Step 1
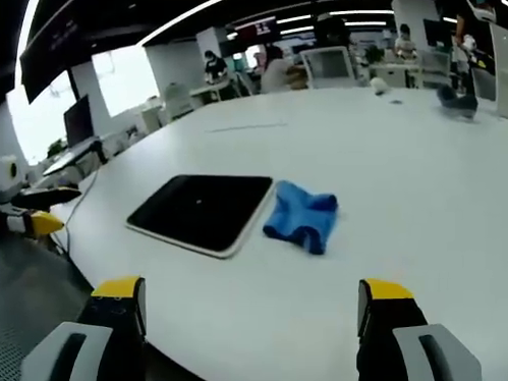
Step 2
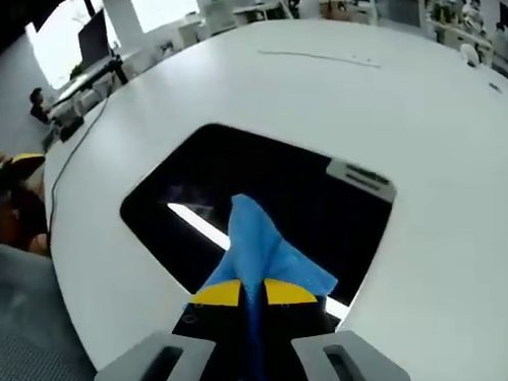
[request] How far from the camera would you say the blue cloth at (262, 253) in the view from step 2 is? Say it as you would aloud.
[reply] Twelve centimetres
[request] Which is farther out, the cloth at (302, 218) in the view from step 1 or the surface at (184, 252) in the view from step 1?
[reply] The surface at (184, 252) in the view from step 1
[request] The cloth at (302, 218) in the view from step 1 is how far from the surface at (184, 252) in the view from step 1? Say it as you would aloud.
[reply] Fifteen centimetres
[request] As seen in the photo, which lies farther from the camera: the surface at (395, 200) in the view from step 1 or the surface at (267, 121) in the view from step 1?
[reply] The surface at (267, 121) in the view from step 1
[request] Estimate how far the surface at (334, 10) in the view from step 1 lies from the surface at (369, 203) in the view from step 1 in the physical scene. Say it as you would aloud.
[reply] Five hundred ninety-eight centimetres
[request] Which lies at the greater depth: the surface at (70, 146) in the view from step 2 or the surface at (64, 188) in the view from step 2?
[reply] The surface at (70, 146) in the view from step 2
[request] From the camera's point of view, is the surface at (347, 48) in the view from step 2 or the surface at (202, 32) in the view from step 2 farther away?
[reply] The surface at (202, 32) in the view from step 2
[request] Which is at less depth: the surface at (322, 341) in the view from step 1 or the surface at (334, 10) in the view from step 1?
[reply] The surface at (322, 341) in the view from step 1
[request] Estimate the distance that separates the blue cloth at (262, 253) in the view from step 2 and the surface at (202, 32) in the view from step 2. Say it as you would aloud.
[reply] Four hundred fifty-six centimetres
